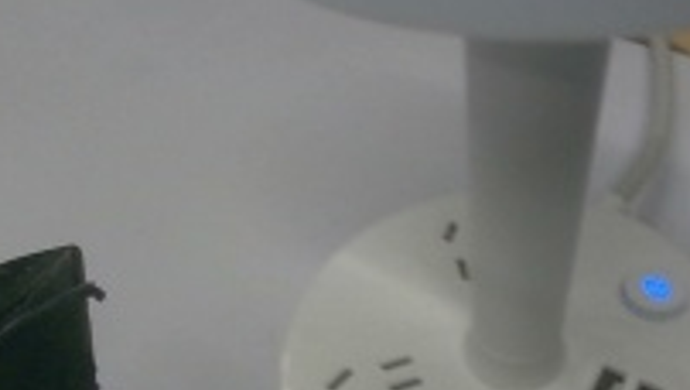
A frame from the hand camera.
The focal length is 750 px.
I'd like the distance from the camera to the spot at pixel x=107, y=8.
385 millimetres
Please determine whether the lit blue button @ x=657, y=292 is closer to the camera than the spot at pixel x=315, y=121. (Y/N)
Y
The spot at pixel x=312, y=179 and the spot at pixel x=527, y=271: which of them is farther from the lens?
the spot at pixel x=312, y=179
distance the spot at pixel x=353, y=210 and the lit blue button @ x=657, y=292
110 millimetres
